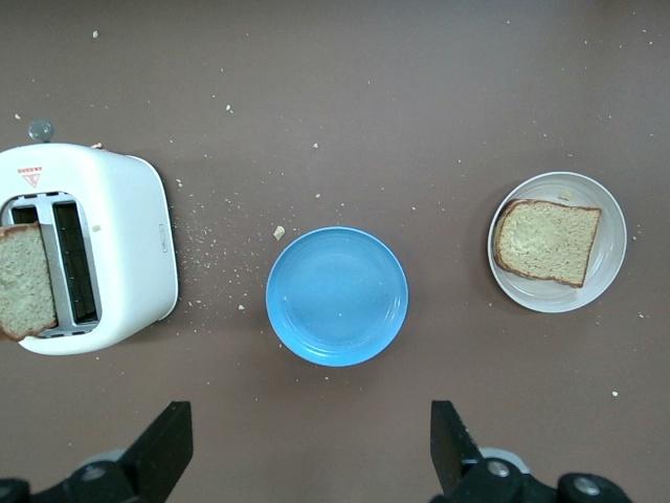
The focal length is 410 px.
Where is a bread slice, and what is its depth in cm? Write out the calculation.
Position in the image: (542, 238)
Edge pixels: (495, 228), (590, 248)
Span in pixels = sqrt((590 - 495)**2 + (248 - 228)**2) = 97 px
Real span ~ 13.7 cm
Depth = focal length * real span / span in pixels = 410 * 13.7 / 97 = 57.9 cm
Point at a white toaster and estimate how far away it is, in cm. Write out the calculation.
Position in the image: (96, 201)
Edge pixels: (72, 144), (105, 346)
Span in pixels = sqrt((105 - 72)**2 + (346 - 144)**2) = 205 px
Real span ~ 21.2 cm
Depth = focal length * real span / span in pixels = 410 * 21.2 / 205 = 42.4 cm
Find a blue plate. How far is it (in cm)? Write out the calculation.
Position in the image: (336, 296)
Edge pixels: (273, 265), (399, 328)
Span in pixels = sqrt((399 - 273)**2 + (328 - 265)**2) = 141 px
Real span ~ 19.8 cm
Depth = focal length * real span / span in pixels = 410 * 19.8 / 141 = 57.6 cm
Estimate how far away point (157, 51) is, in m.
0.548
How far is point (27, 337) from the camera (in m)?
0.421
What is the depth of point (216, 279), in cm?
58.4
